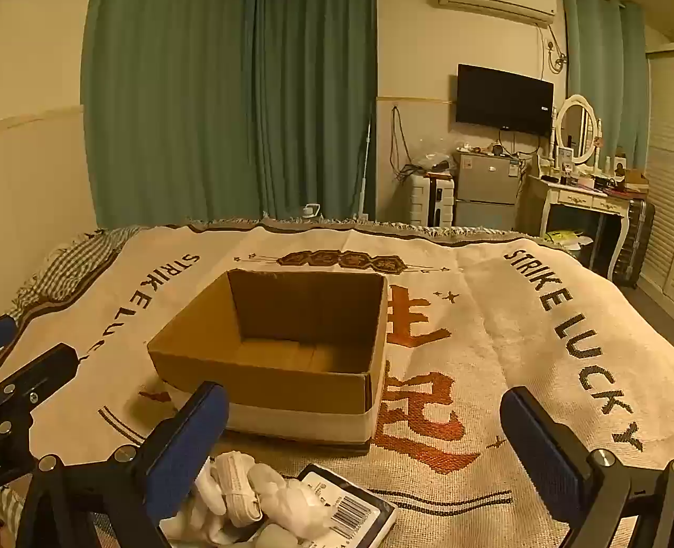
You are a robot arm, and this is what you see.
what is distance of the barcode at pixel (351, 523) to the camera About 0.18 m.
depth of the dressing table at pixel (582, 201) About 1.64 m.
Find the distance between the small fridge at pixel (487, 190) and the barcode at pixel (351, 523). About 2.03 m.
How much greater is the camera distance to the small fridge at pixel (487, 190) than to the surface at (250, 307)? About 1.40 m.
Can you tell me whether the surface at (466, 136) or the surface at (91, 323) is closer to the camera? The surface at (91, 323).
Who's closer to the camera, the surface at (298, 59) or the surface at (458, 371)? The surface at (458, 371).
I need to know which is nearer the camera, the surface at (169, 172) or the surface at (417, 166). The surface at (169, 172).
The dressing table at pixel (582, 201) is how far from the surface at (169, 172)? About 2.43 m.
